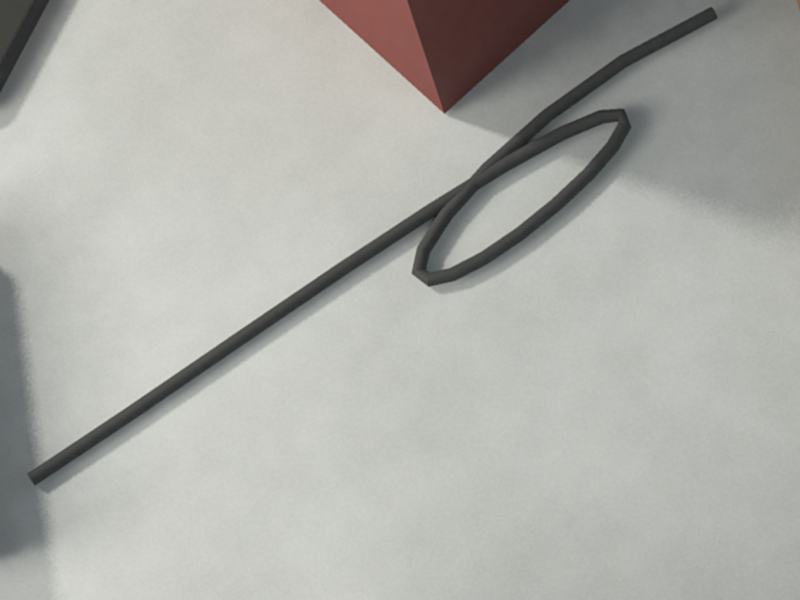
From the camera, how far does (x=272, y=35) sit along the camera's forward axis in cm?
84.0

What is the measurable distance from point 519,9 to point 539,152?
0.045 metres

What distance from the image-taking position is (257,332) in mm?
797

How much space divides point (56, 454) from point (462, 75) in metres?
0.173

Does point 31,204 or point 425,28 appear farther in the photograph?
point 31,204

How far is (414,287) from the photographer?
0.797 m

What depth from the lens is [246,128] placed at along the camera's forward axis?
82.8 cm

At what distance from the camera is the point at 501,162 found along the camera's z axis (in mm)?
804

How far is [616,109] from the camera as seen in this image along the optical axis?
805 millimetres

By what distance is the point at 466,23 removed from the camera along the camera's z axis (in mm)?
787

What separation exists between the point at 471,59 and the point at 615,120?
4.9 centimetres

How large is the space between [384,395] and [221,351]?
0.053m

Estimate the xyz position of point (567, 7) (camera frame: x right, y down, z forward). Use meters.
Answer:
(0.054, -0.094, 0.826)

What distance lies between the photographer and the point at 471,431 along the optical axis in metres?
0.775

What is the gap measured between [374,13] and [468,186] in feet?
0.200

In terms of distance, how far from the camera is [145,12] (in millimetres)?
852

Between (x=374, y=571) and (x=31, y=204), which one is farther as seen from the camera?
(x=31, y=204)

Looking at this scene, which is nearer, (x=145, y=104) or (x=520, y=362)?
(x=520, y=362)

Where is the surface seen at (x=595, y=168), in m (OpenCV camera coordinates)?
(0.061, -0.041, 0.798)

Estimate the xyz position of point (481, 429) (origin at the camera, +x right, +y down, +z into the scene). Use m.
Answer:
(0.025, 0.039, 0.775)

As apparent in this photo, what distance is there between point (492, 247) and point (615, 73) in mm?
70
